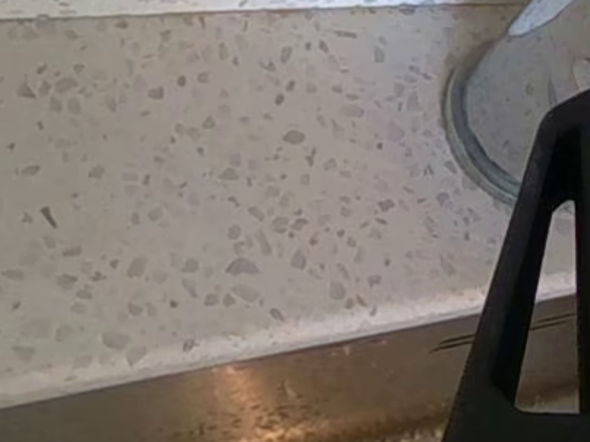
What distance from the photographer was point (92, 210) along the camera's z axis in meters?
0.237

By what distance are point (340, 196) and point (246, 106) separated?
0.034m

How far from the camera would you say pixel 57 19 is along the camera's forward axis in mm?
252

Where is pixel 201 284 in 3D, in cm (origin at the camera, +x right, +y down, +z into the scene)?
(-2.0, 1.5, 23.6)

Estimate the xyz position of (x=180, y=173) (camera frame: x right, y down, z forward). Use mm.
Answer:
(-26, -12, 244)

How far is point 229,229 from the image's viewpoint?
0.795ft

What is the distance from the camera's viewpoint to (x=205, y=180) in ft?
0.804

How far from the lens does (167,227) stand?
239mm

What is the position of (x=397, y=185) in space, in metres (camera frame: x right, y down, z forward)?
(0.028, -0.010, 0.257)

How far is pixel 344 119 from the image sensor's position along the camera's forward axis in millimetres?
260

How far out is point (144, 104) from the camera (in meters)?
0.249

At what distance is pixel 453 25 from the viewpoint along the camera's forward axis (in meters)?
0.277

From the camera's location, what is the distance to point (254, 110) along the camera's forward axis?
255 mm

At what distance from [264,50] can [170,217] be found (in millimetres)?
54

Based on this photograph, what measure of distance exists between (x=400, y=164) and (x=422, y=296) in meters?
0.037
